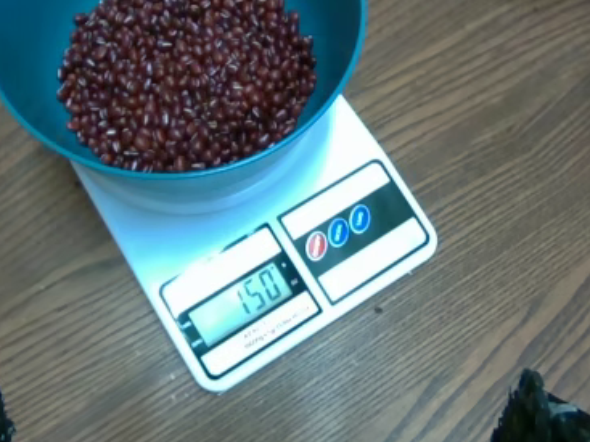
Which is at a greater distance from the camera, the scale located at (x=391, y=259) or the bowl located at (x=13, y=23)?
The scale.

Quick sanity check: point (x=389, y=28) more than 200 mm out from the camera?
Yes.

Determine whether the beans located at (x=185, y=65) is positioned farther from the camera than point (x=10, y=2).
Yes.

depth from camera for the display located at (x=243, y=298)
272 mm.

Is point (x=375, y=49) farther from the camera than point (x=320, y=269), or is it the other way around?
Point (x=375, y=49).

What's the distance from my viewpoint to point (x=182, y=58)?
269 mm.

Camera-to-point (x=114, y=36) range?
268 mm.

